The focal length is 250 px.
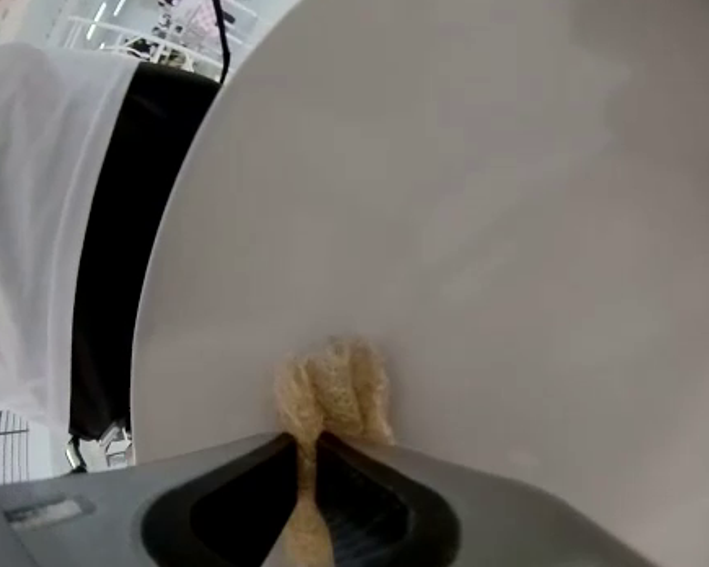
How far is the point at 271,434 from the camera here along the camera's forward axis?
9.5 centimetres

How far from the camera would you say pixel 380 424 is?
0.109m

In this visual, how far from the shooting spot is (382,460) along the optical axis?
0.074 meters

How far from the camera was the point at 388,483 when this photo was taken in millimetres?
59

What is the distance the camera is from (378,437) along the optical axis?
0.351ft

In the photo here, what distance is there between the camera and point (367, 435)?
0.350 feet

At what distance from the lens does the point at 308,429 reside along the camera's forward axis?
0.100m

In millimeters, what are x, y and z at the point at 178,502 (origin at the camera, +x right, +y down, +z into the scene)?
(-40, 52, 36)

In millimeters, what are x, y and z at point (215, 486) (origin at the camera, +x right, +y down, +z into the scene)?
(-36, 56, 47)

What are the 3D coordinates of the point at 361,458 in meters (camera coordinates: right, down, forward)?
(0.004, 0.063, 0.077)

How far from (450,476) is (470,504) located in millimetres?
16

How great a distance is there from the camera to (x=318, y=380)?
0.362 ft

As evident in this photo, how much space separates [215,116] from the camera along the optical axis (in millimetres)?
85
